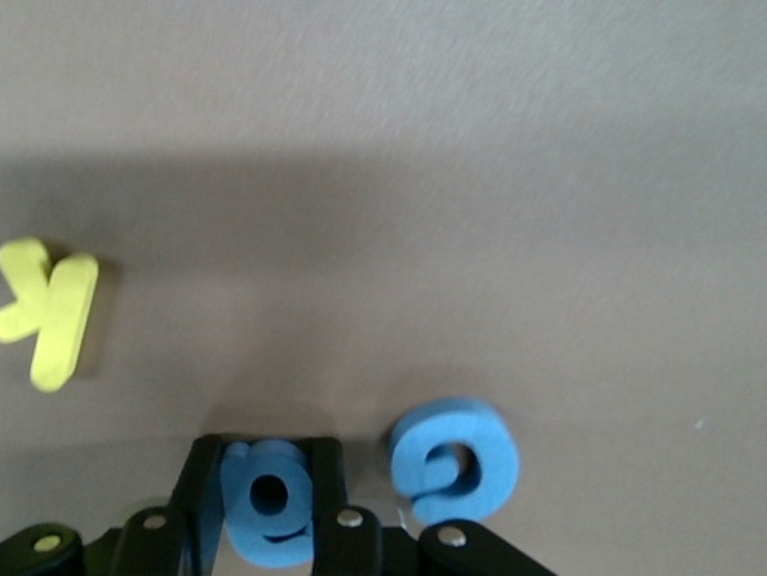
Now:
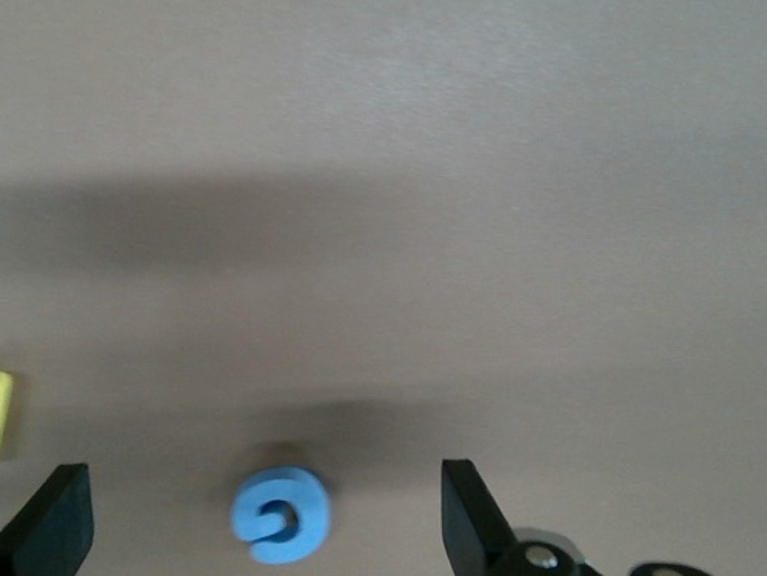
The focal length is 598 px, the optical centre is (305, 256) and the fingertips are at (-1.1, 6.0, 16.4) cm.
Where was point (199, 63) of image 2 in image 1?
out of view
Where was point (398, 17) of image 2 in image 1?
out of view
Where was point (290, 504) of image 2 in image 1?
[465, 448]
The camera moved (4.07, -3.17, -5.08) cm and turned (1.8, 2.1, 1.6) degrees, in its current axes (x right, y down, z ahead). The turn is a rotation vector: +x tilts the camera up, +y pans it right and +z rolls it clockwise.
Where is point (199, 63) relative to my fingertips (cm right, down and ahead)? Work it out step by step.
Same point in image 1: out of view, so can't triangulate
Estimated depth ≈ 17.7 cm
Right of the camera = (x − centre x) × depth / focal length = (199 − 305) × 17.7 / 598 = -3.1 cm
Down from the camera = (y − centre y) × depth / focal length = (63 − 256) × 17.7 / 598 = -5.7 cm
From the fingertips = (right, down, depth) − fingertips = (-3.1, -5.7, 17.7) − (-1.1, 6.0, 16.4) = (-2.0, -11.7, 1.3) cm
If I closed now, would that point be between the fingertips? no
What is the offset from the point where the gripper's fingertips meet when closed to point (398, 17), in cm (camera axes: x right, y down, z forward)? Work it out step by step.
Same point in image 1: out of view, so can't triangulate
Estimated depth ≈ 17.5 cm
Right of the camera = (x − centre x) × depth / focal length = (398 − 305) × 17.5 / 598 = 2.7 cm
Down from the camera = (y − centre y) × depth / focal length = (17 − 256) × 17.5 / 598 = -7.0 cm
From the fingertips = (right, down, depth) − fingertips = (2.7, -7.0, 17.5) − (-1.1, 6.0, 16.4) = (3.8, -13.0, 1.1) cm
If I closed now, would that point be between the fingertips? no
